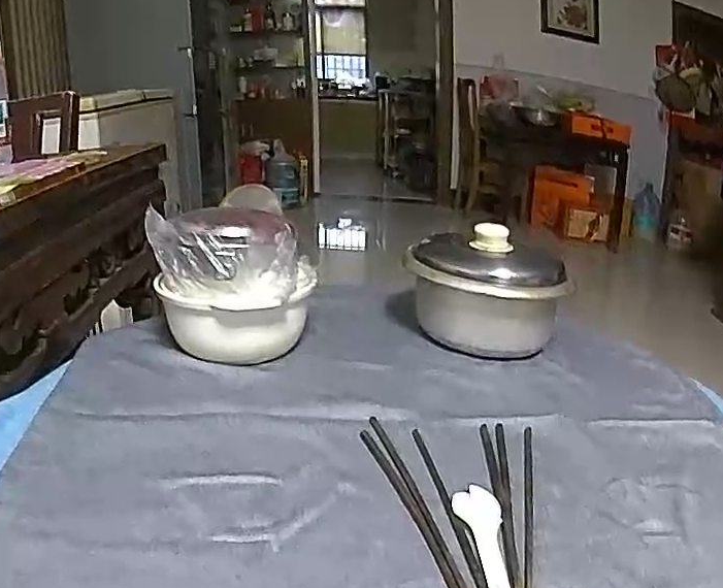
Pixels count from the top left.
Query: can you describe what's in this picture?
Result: two whitish pots sit on a surface covered with a grey cloth, one with a shiny lid and the other with a clear plastic bag on it. some thin dark sticks and a white object poke up in the foreground. behind them is a room with wooden furniture, shelves and a doorway to another room.
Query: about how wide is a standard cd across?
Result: a standard cd is about 12 cm across.
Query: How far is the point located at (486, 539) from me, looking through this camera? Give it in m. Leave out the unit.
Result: 0.44
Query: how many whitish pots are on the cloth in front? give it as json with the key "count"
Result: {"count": 2}
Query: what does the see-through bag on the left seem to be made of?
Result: it looks like thin clear plastic.
